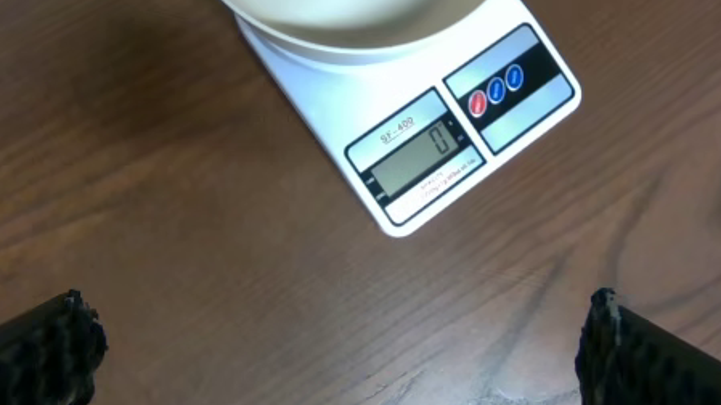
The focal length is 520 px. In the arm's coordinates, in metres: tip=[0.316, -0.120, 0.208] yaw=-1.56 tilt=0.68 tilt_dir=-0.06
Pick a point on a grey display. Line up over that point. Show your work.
Grey display: at (423, 147)
Spot straight below the gripper: (323, 286)
Gap right in the image ≈ 0.057 m
Gap up in the image ≈ 0.080 m
Image right, in the arm's axes = (cos(yaw), sin(yaw)) = (cos(-1.56), sin(-1.56)) = (0.011, -1.000)
Image up, in the arm's axes = (-sin(yaw), cos(yaw)) = (1.000, 0.011)
Move = gap right × image right + gap up × image up = 0.057 × (0.011, -1.000) + 0.080 × (1.000, 0.011) = (0.081, -0.056) m
Goal = tip + move = (0.316, -0.120) + (0.081, -0.056) = (0.397, -0.176) m
Distance to move = √(0.081² + (-0.056)²) = 0.098 m
Lined up before the move (within 0.02 m)? 0.098 ≥ 0.02, so no
